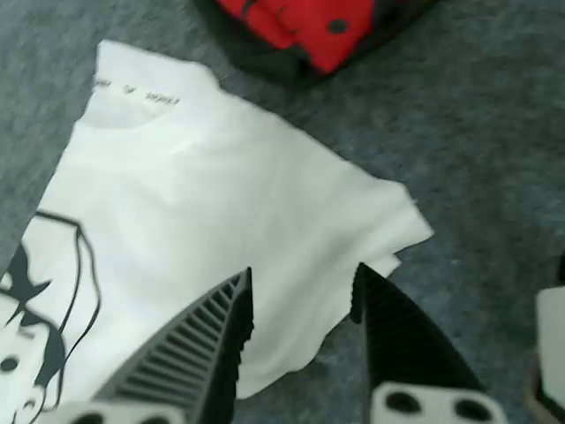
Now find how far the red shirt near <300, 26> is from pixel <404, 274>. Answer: 13.2 cm
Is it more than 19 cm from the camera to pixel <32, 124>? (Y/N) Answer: Y
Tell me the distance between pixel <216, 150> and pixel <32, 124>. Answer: 13.9 cm
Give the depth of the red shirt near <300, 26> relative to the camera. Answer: 19.6 cm
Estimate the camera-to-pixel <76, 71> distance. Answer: 27.6 cm
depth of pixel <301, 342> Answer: 20.1 cm
